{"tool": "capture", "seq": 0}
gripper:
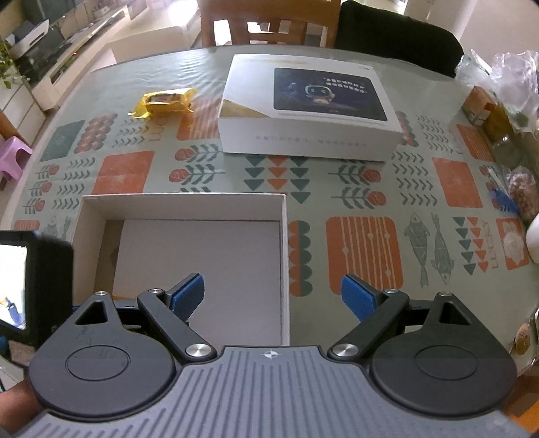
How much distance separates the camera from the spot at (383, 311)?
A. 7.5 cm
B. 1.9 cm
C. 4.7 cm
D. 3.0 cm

A

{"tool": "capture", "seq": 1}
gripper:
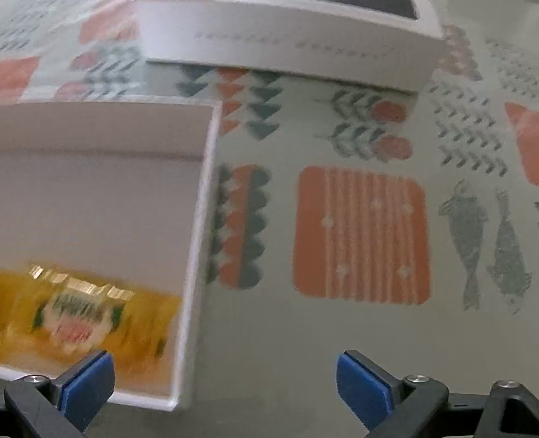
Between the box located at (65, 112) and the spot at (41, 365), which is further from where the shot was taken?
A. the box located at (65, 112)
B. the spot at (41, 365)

A

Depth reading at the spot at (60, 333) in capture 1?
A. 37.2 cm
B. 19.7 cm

B

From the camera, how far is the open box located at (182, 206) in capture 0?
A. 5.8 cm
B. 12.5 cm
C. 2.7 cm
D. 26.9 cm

D

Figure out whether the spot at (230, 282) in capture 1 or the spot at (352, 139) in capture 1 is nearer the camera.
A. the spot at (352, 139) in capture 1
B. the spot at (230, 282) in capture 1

B

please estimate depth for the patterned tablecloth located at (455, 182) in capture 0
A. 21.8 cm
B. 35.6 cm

B

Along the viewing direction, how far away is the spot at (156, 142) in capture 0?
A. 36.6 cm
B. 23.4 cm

A

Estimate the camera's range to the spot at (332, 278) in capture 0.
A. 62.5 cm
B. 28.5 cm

B

